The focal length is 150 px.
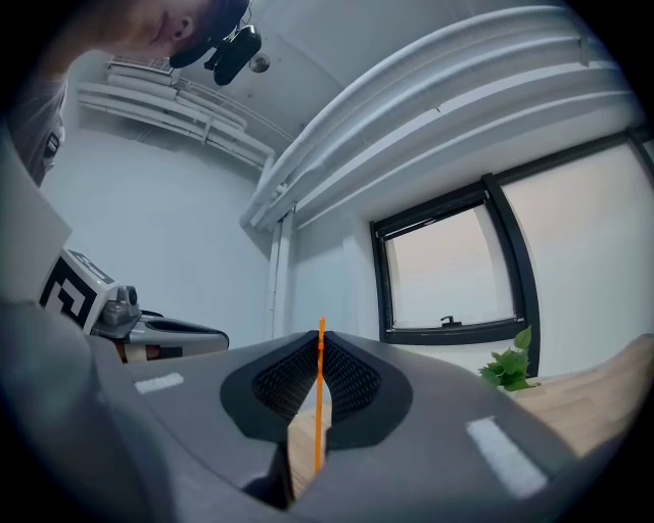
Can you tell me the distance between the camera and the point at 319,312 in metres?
1.113

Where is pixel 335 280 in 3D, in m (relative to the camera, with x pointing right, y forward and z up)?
(0.057, 1.060, -0.142)

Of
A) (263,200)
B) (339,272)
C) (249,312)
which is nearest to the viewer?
(339,272)

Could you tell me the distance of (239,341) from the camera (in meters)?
1.227

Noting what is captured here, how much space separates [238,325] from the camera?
4.145 feet

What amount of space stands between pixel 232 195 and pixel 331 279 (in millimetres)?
1447

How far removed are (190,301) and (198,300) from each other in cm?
7.1

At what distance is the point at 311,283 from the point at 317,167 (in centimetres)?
86.9

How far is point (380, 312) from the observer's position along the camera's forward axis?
3.303 feet

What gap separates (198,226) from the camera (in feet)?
3.925

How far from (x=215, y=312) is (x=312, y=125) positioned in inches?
61.67

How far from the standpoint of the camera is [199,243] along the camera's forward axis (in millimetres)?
1181

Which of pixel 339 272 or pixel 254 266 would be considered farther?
pixel 254 266

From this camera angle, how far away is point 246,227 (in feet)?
5.111

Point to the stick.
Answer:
(319, 399)

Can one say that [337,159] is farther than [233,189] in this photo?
No

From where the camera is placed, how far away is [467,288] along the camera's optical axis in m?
0.698

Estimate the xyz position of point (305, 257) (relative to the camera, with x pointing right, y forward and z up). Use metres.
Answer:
(-0.203, 1.389, 0.018)
